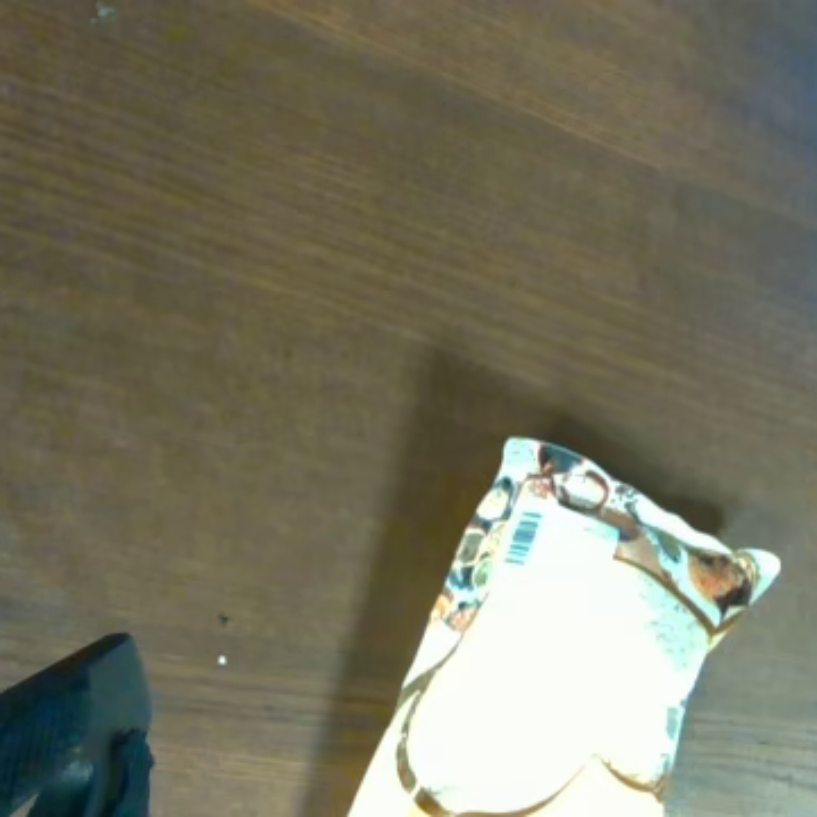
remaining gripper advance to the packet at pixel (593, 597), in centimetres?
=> 17.0
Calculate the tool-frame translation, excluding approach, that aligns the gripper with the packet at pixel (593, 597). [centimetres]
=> right: 3.2, down: 13.3
